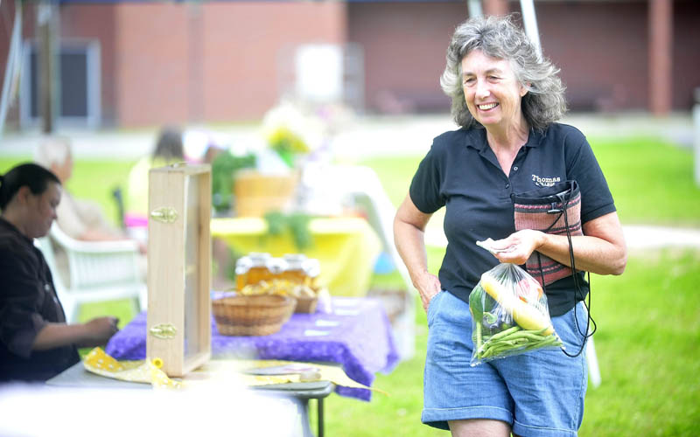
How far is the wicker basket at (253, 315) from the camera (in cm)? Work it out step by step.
Edge pixels: (211, 308), (294, 308)
Real size ~ 26.6 cm
Size in the image = 294 - 211 = 83 px
Focal length ~ 1840 px
Distance from the camera = focal length * real size / size in the image = 1840 * 26.6 / 83 = 589.7 cm
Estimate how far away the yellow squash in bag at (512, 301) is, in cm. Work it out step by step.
Edge pixels: (485, 273), (547, 335)
Real size ~ 20.5 cm
Size in the image = sqrt((547 - 485)**2 + (335 - 273)**2) = 88 px
Distance from the camera = focal length * real size / size in the image = 1840 * 20.5 / 88 = 428.6 cm
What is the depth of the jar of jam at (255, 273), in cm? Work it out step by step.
Edge pixels: (235, 289), (272, 256)
Real size ~ 18.1 cm
Size in the image = sqrt((272 - 235)**2 + (289 - 256)**2) = 50 px
Distance from the camera = focal length * real size / size in the image = 1840 * 18.1 / 50 = 666.1 cm
